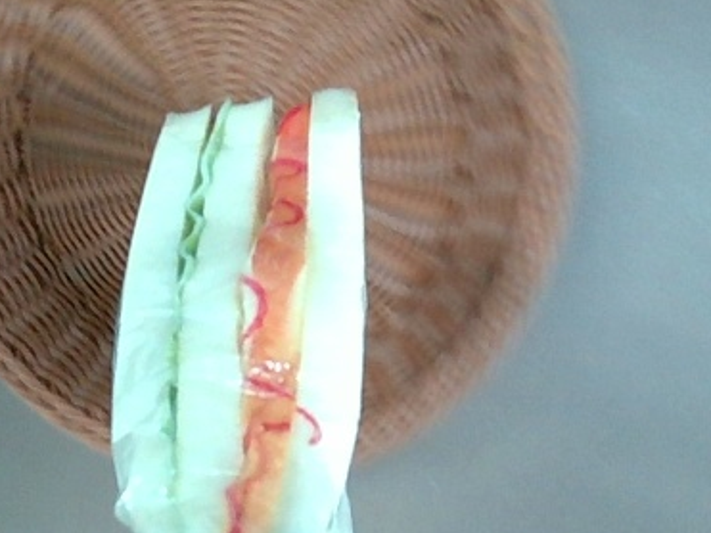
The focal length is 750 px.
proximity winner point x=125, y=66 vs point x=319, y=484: point x=319, y=484
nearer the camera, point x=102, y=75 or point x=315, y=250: point x=315, y=250
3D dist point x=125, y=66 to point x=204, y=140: 20.8 centimeters
